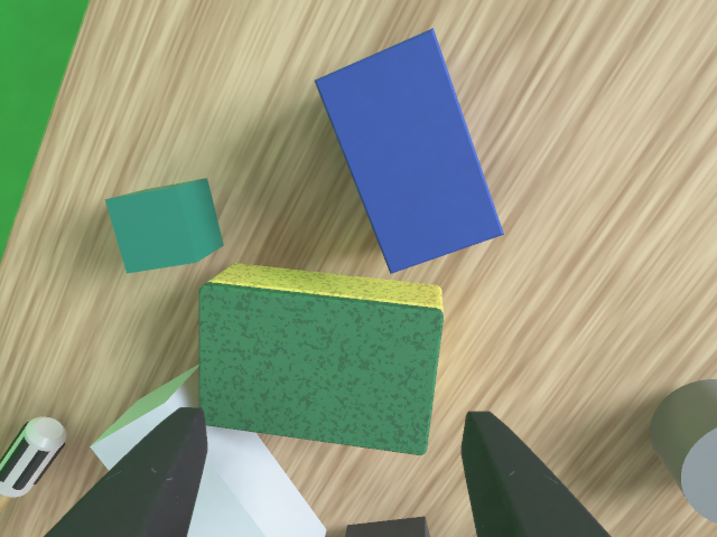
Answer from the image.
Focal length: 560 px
distance to the screwdriver at pixel [29, 457] minus distance to the cube at pixel [165, 225]:
2.0 in
distance to the sponge at pixel [319, 356] minus distance to the box at pixel [410, 152]:
1.2 in
distance to the surface at [392, 398] minus distance to the surface at [416, 207]:
1.1 in
distance to the surface at [103, 312] minus distance to the surface at [540, 95]:
1.9 in
distance to the surface at [146, 340] minus distance to the surface at [626, 77]:
2.1 in
nearer the camera, the block at pixel [231, 472] or the surface at [368, 67]:
the surface at [368, 67]
